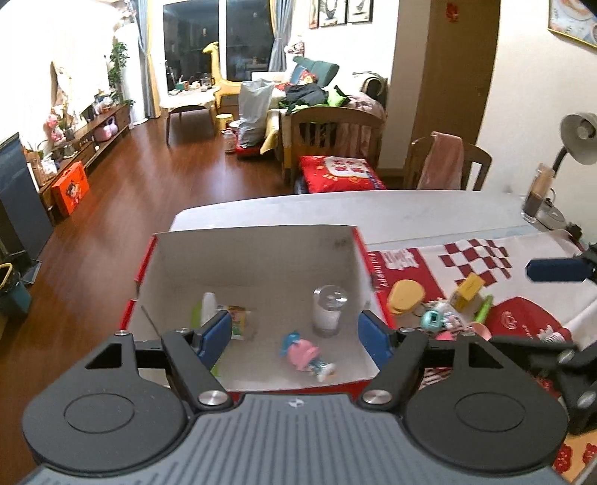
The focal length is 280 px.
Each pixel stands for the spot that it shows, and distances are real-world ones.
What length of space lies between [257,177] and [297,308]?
2006 millimetres

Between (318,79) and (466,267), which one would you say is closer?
(466,267)

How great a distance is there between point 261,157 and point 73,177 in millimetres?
1802

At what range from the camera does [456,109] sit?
2.02 meters

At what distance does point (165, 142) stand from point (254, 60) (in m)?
2.24

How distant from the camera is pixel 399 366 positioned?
74mm

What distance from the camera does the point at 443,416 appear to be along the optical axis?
47 millimetres

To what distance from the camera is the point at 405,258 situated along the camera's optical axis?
0.48m

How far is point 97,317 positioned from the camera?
3.830ft

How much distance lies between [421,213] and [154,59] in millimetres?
4855

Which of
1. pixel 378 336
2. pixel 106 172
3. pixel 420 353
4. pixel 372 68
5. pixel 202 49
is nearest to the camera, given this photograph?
pixel 420 353

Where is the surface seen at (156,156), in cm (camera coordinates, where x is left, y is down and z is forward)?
(150.3, -99.9, 264.9)

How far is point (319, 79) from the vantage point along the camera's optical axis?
2.63m

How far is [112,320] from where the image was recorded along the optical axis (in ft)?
3.83

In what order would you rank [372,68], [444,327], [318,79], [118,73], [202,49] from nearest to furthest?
[444,327] → [372,68] → [318,79] → [118,73] → [202,49]

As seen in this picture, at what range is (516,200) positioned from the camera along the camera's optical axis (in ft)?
2.32

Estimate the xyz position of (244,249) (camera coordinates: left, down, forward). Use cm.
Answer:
(6.9, 0.1, 38.3)

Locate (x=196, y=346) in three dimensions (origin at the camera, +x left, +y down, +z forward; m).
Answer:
(0.039, 0.038, 0.101)

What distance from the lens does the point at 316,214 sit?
0.58m

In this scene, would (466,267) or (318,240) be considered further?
(466,267)

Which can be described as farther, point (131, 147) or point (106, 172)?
point (131, 147)

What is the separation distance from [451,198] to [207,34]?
15.317ft

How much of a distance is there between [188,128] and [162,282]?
11.848 feet
